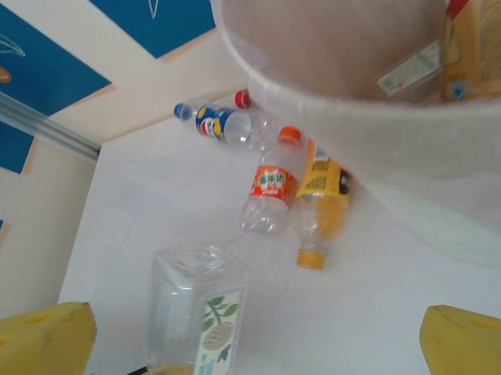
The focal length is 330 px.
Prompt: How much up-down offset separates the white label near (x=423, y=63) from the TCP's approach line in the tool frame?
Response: 5.2 cm up in the wrist view.

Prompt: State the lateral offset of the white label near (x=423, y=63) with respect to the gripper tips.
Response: Roughly 14.5 cm to the right for the white label near (x=423, y=63).

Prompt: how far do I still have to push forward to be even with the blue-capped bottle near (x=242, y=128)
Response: 42.3 cm more.

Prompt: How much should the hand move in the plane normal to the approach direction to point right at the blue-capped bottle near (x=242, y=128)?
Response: In the end effector's frame, pointing the fingers straight at the blue-capped bottle near (x=242, y=128) calls for a shift of 2.1 cm to the left and 5.2 cm down.

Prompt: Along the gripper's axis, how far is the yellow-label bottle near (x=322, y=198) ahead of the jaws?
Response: The yellow-label bottle near (x=322, y=198): 26.8 cm.

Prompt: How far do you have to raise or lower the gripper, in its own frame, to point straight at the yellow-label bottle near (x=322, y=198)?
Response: In the end effector's frame, the vertical correction needed to align with the yellow-label bottle near (x=322, y=198) is 9.2 cm down.

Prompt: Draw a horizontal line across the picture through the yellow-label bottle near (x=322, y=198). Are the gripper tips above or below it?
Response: In the picture, the gripper tips are below the yellow-label bottle near (x=322, y=198).

